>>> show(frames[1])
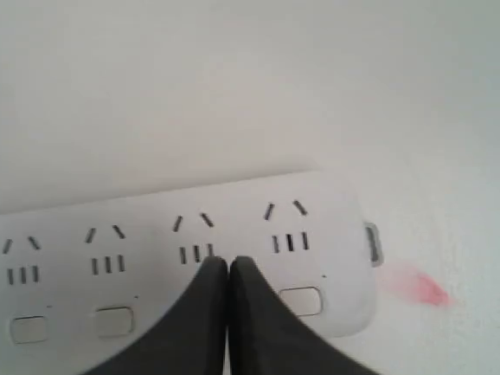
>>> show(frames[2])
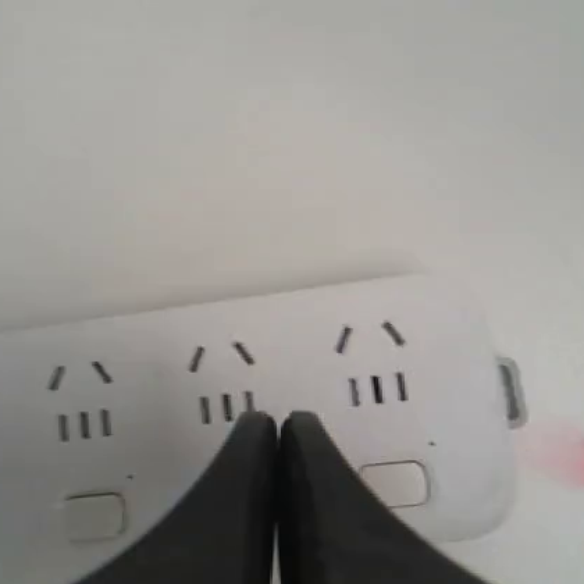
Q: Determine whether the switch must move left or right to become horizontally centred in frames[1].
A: right
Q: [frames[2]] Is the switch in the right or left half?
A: left
